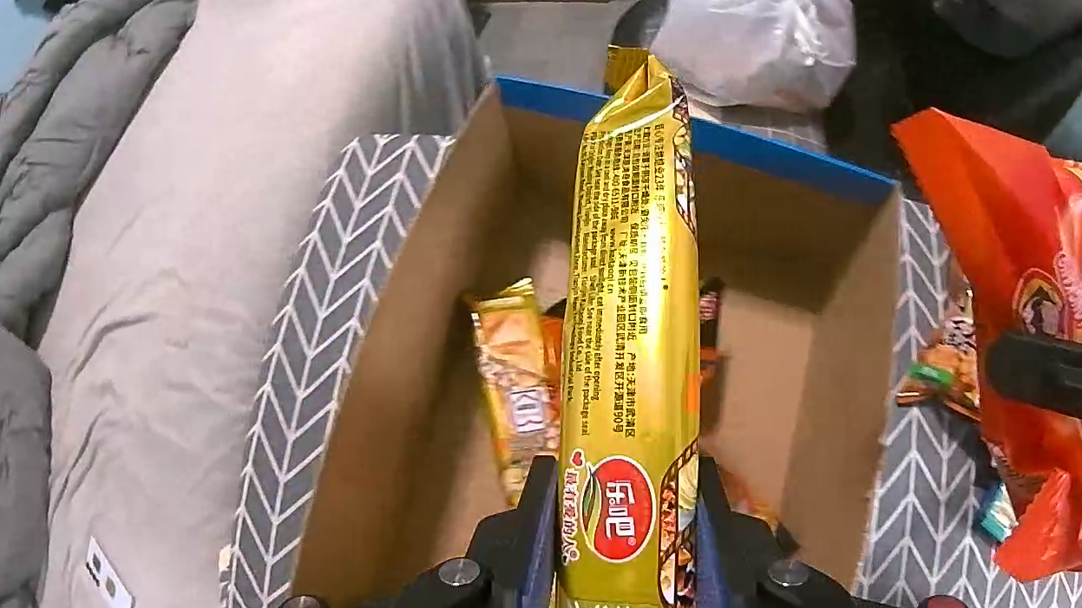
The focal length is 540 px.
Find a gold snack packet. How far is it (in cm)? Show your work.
Location: (629, 455)
Edges: (560, 466), (698, 469)
Apparent size = sqrt((698 - 560)^2 + (469 - 466)^2) = 138 px
Real size: about 2.9 cm
Depth = focal length * real size / apparent size = 540 * 2.9 / 138 = 11.3 cm
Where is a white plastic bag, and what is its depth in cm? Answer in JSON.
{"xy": [759, 25], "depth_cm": 52.9}
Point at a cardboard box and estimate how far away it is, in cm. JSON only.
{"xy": [797, 232], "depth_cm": 31.0}
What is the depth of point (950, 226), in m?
0.118
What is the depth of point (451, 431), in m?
0.308
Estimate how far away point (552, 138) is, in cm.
29.8
